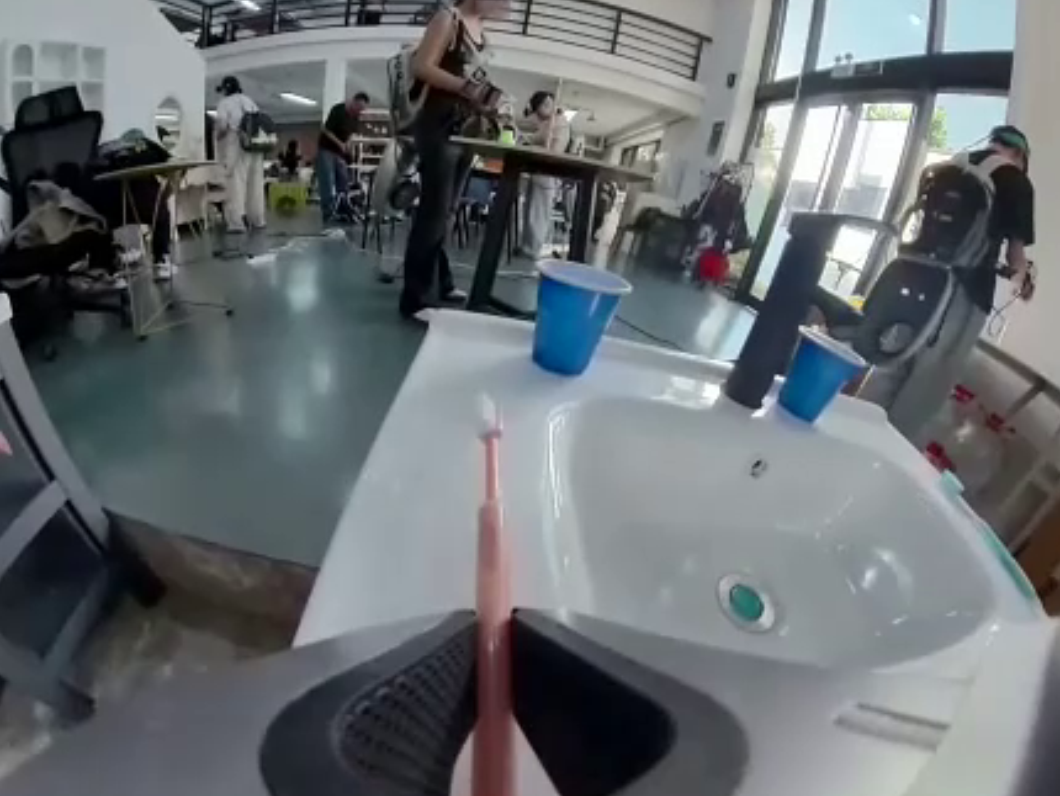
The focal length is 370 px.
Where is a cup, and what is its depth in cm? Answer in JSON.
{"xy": [578, 296], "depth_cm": 24.9}
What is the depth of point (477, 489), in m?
0.181
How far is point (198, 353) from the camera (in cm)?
115.5
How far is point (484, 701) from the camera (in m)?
0.095
